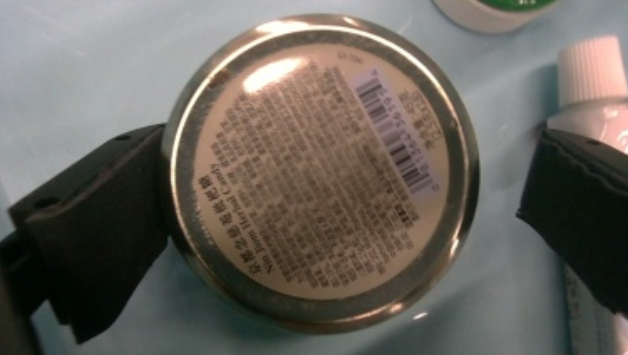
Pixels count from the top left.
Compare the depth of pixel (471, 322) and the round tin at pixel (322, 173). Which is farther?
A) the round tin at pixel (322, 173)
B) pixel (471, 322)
B) pixel (471, 322)
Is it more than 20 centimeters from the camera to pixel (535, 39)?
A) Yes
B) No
B) No
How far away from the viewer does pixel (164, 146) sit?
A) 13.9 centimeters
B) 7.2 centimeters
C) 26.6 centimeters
B) 7.2 centimeters
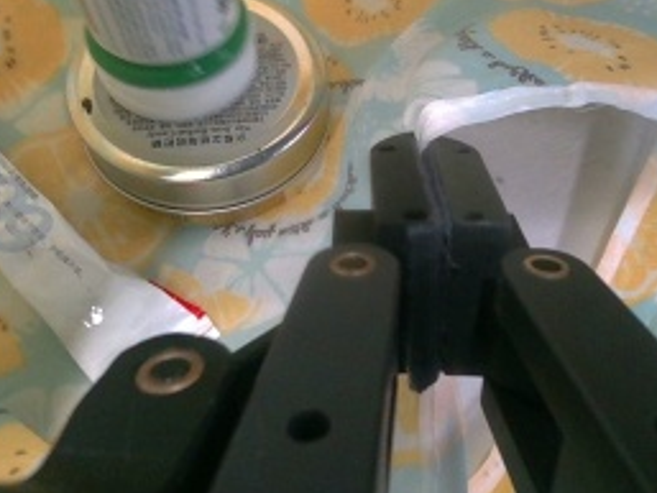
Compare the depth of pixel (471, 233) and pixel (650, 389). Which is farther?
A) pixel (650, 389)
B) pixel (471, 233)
B) pixel (471, 233)
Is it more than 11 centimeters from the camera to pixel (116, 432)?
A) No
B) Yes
A) No
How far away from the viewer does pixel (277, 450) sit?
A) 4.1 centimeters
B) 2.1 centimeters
A) 4.1 centimeters
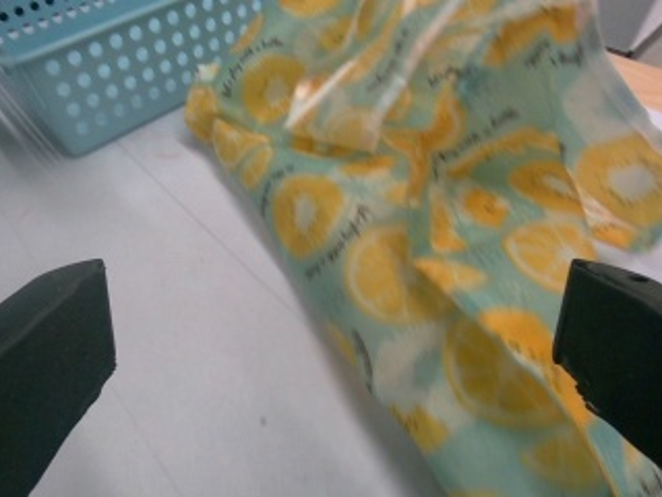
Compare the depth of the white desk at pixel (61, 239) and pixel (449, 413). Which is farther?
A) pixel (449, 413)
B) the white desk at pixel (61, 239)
B) the white desk at pixel (61, 239)
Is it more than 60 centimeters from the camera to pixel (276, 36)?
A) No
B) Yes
A) No
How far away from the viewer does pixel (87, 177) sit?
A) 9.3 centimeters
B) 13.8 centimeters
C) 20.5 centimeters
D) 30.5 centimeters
D) 30.5 centimeters
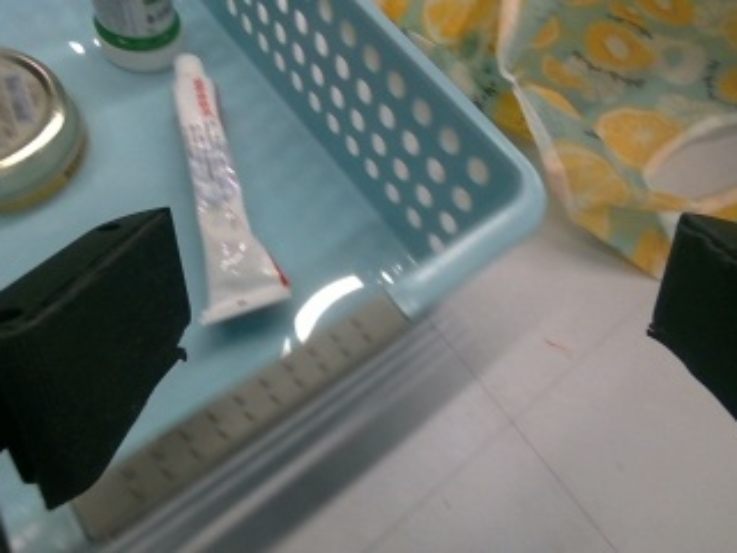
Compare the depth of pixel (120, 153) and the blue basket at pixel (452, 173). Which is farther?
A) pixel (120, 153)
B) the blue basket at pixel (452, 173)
A) pixel (120, 153)
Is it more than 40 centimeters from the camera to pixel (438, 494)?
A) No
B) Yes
A) No
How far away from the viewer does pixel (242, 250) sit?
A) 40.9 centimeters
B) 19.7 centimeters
B) 19.7 centimeters
